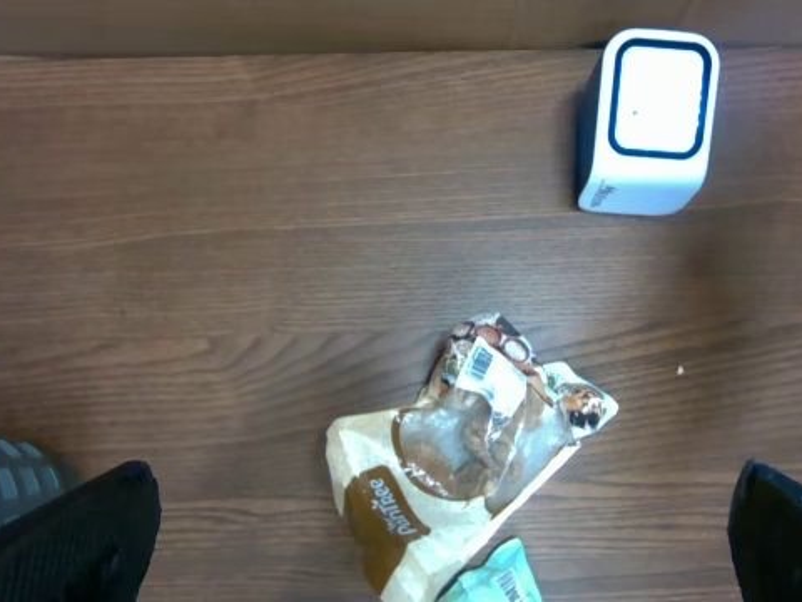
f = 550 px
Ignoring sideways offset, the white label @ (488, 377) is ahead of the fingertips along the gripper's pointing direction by 25.2 cm.
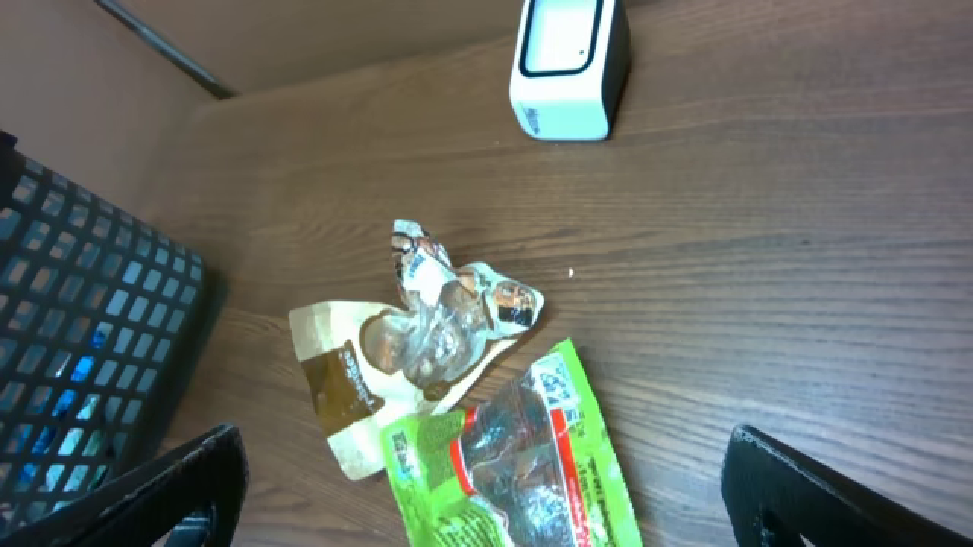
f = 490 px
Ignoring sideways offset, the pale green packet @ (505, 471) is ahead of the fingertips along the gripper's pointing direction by 17.5 cm.
